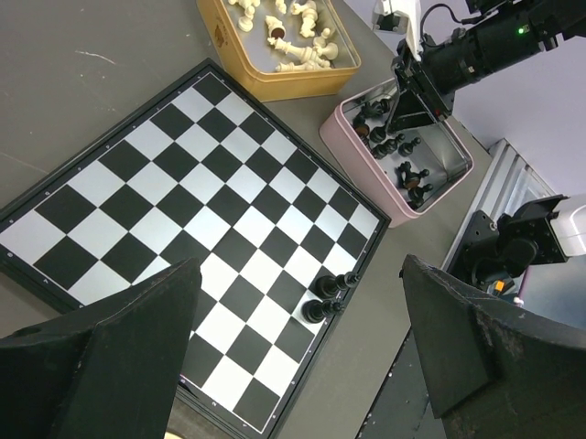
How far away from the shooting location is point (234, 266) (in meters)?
0.369

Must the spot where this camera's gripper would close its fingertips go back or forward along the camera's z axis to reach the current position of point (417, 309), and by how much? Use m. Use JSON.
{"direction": "back", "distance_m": 0.020}

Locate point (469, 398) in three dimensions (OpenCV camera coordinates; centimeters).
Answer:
(4.3, 4.5, 8.9)

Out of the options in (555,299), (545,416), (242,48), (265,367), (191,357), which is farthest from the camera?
(555,299)

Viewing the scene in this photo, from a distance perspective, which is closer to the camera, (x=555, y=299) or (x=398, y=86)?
(x=398, y=86)

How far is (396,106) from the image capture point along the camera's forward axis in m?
0.472

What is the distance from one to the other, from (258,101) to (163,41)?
0.140 metres

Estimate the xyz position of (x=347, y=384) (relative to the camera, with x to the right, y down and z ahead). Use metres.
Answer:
(0.056, 0.185, 0.401)

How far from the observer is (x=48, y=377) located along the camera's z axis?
0.062 metres

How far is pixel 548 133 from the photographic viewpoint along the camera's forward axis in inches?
25.92

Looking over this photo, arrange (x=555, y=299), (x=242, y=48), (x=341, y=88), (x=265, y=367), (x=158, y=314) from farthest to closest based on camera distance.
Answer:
(x=555, y=299) > (x=341, y=88) > (x=242, y=48) > (x=265, y=367) > (x=158, y=314)

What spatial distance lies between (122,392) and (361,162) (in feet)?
1.389

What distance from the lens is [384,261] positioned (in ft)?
1.579

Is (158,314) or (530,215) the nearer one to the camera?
(158,314)

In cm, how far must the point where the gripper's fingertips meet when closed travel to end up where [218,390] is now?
23.4

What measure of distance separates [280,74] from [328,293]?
267 millimetres

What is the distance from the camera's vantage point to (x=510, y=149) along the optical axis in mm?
707

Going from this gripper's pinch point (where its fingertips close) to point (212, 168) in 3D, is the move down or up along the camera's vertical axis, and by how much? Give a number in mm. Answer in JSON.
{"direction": "up", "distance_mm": 76}

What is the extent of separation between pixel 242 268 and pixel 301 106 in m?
0.260

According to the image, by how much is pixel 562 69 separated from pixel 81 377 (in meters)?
0.753

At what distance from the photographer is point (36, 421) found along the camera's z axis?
0.063 meters

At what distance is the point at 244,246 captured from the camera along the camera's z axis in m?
0.381

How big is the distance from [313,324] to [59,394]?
336 mm

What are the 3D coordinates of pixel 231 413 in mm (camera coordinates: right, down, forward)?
(-61, 176, 323)

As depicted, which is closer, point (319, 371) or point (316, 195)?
point (319, 371)

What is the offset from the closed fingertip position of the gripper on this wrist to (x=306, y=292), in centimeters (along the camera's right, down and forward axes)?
(0.8, 6.0, 24.4)

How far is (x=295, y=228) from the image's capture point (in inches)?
16.31
